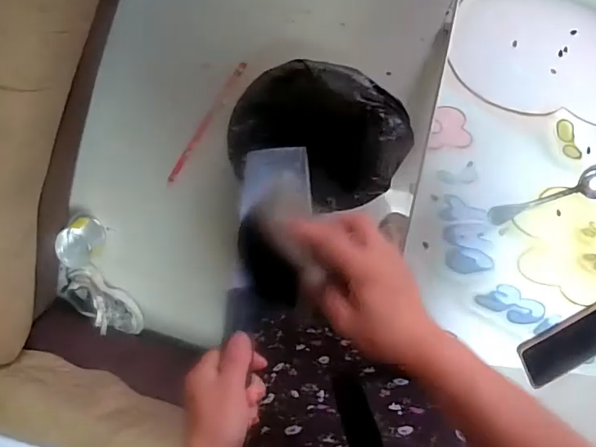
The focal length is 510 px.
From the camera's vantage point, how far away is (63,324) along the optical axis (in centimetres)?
120.3

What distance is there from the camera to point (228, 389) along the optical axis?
0.362 meters

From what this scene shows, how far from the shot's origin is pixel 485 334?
0.599 m

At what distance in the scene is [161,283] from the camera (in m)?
1.184

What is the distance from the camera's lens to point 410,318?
13.85 inches

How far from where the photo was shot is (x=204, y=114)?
3.474 feet

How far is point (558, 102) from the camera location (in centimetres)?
51.8
